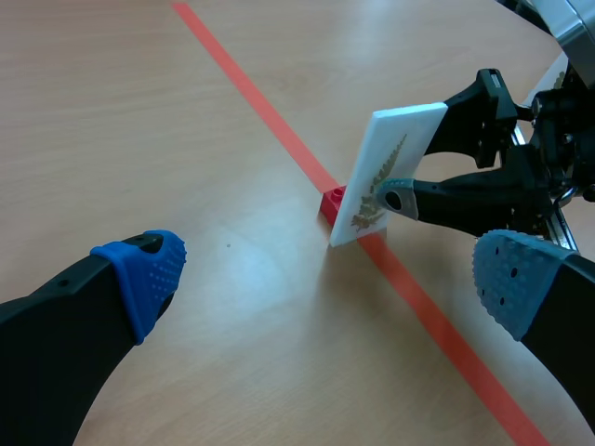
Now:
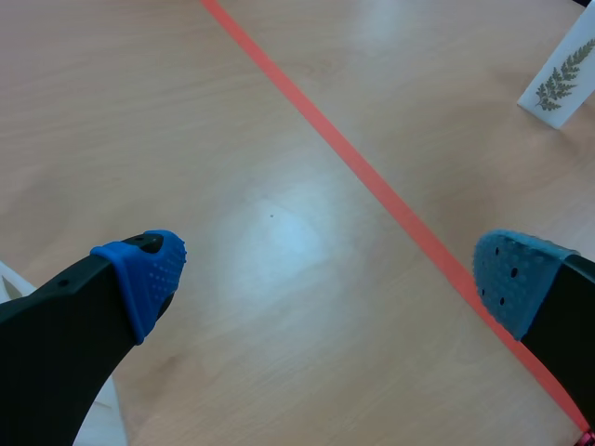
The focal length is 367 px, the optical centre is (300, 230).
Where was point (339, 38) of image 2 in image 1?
[317, 53]
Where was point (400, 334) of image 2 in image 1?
[366, 390]
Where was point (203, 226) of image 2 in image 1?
hidden
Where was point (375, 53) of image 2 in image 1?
[354, 71]
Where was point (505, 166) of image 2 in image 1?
hidden
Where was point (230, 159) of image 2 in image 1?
[186, 179]
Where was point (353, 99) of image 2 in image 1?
[328, 119]
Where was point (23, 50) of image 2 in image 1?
out of view
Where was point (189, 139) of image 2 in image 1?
[141, 154]
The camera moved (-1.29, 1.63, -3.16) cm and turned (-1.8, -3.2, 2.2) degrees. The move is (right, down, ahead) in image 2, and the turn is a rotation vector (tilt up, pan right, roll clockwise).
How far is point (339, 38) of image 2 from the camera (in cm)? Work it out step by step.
Match in image 1: (317, 53)
Lens distortion: small
Without the rotation = (317, 53) rotated by (1.8, 3.2, -2.2) degrees = (331, 37)
Parallax in x = 331 - 339 = -8 px, too small to triangulate
Estimated depth ≈ 43.9 cm
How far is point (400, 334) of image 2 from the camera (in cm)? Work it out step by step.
Match in image 1: (366, 390)
Lens distortion: small
Without the rotation = (366, 390) rotated by (1.8, 3.2, -2.2) degrees = (392, 375)
Parallax in y = 375 - 334 = 41 px
Pixels from centre = 375 - 230 = 145 px
Depth = (focal length × move down - pixels from centre × move ahead) / parallax = (367 × 1.63 - 145 × (-3.16)) / 41 = (598.21 - (-458.2)) / 41 = 1056.41 / 41 = 25.8 cm
